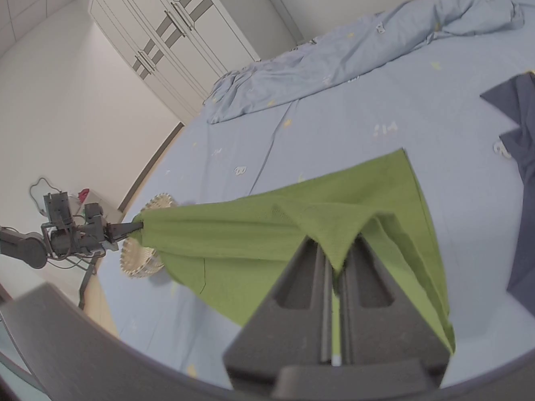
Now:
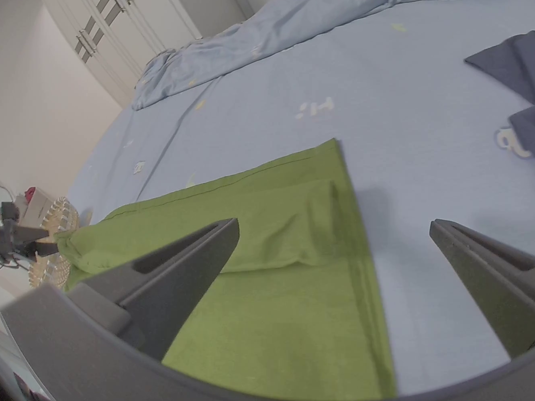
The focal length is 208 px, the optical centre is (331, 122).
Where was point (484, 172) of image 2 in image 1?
[484, 165]
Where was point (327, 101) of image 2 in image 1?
[392, 124]
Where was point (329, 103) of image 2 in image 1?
[394, 125]
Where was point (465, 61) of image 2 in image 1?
[480, 96]
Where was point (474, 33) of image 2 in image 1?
[490, 71]
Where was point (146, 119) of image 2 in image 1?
[229, 133]
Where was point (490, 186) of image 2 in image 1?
[486, 172]
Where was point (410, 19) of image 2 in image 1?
[444, 57]
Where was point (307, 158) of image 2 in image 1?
[386, 159]
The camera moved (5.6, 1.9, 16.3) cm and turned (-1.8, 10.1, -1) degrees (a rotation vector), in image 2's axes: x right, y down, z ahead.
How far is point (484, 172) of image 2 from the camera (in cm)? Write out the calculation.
Same point in image 1: (484, 165)
Lens distortion: too large to triangulate
Estimated depth ~ 13.9 cm
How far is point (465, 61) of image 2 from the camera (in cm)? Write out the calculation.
Same point in image 1: (480, 96)
Lens distortion: too large to triangulate
Estimated depth ~ 22.9 cm
